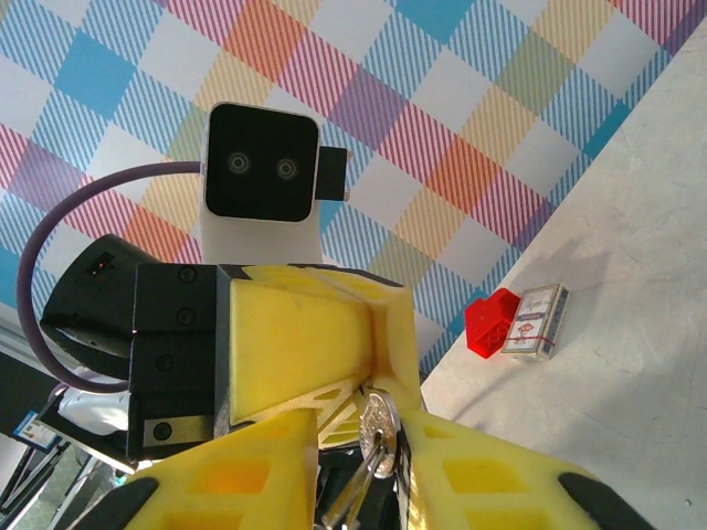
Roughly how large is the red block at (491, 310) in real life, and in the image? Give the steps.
Real size ≈ 8.8 cm
Opposite edges: (475, 352), (500, 288)
Size in the image = √((500 − 475)² + (352 − 288)²) = 69 px
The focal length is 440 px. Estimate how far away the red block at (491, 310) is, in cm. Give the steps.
Distance from the camera = focal length × real size ÷ size in the image = 440 × 8.8 ÷ 69 = 56.1 cm
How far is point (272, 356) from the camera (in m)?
0.097
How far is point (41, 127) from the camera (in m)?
0.631
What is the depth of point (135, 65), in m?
0.609
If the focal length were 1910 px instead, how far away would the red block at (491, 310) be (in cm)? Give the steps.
Distance from the camera = focal length × real size ÷ size in the image = 1910 × 8.8 ÷ 69 = 243.6 cm
